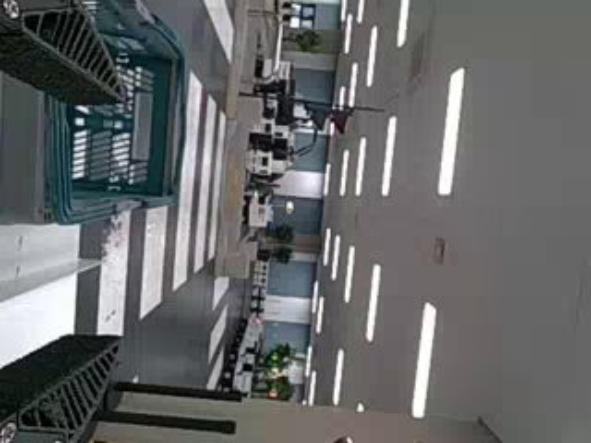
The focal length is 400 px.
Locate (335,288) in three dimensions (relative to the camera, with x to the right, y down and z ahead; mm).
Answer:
(1049, 1808, 10837)

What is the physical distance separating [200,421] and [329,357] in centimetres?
873.7

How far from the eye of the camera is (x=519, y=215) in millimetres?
2877

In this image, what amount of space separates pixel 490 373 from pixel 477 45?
2888 millimetres

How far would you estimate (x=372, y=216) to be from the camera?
24.764ft

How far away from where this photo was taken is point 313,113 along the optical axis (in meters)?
6.57

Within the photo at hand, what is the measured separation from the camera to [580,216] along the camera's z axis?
2.30 m

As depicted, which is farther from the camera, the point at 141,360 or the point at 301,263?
the point at 301,263

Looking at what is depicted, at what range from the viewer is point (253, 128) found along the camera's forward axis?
9.10 m

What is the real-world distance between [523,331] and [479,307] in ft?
1.96

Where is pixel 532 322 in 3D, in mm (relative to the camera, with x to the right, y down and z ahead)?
(1511, 643, 2627)

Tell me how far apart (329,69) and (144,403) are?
13.50 meters

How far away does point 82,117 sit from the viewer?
0.52 meters

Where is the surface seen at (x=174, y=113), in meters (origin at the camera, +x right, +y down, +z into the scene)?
(-0.157, -0.141, 0.511)

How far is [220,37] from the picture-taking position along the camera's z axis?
526.7 centimetres

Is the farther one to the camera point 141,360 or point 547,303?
point 141,360

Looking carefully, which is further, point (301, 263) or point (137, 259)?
point (301, 263)

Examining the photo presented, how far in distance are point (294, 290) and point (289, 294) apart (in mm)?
243

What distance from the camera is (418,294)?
4.69m

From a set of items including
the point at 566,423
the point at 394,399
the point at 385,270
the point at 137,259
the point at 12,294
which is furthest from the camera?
the point at 385,270

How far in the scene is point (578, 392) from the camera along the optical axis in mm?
2182

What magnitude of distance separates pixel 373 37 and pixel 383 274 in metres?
5.39

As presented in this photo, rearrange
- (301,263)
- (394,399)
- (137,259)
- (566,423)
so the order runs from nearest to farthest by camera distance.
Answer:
(566,423) → (137,259) → (394,399) → (301,263)
